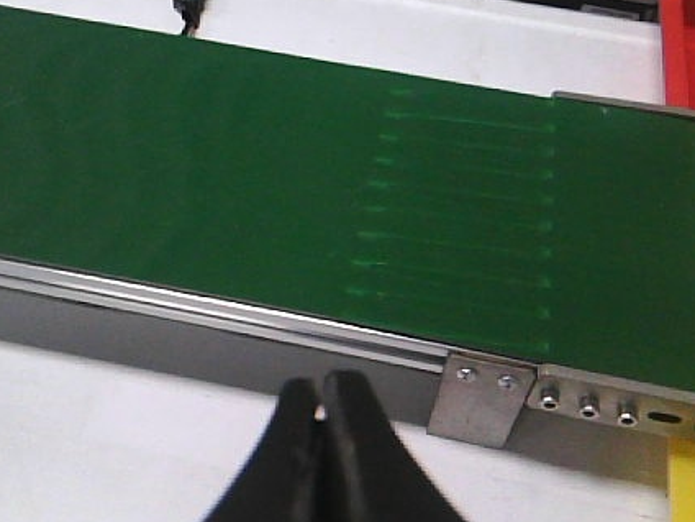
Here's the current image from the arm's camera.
(1) Please determine how far apart the spot at pixel 166,36 and the spot at pixel 397,444 are. Use cm. Round it.
Solution: Looks like 35 centimeters.
(2) Estimate how far from the lens the spot at pixel 569,371 is. Use cm. Round it.
Solution: Close to 30 centimeters.
(3) what depth is the spot at pixel 197,194 at
Use cm. Round it.
Solution: The camera is 34 centimeters from the spot at pixel 197,194.
(4) Report the depth value at the spot at pixel 166,36. Use cm. Round it.
Solution: It's 40 centimeters away.
(5) Say the depth of the spot at pixel 397,444. Use cm. Round it.
Solution: Somewhere near 9 centimeters.
(6) Now find how far the spot at pixel 164,425 is from the spot at pixel 476,439. Use cm. Round it.
Solution: Around 14 centimeters, point to point.
